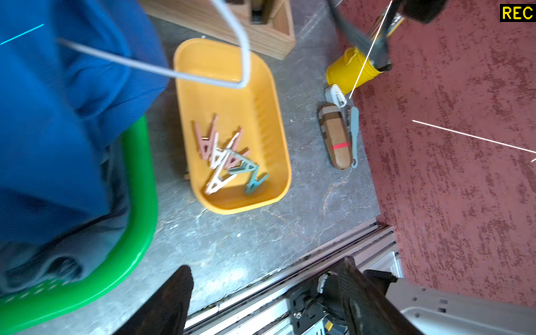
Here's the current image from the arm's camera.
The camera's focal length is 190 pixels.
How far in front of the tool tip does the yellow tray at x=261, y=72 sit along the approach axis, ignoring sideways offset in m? 0.319 metres
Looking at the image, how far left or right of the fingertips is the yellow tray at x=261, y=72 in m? 0.008 metres left
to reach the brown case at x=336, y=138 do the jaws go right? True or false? true
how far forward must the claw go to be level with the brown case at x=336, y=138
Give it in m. 0.376 metres
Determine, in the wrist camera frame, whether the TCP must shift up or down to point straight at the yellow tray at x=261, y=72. up
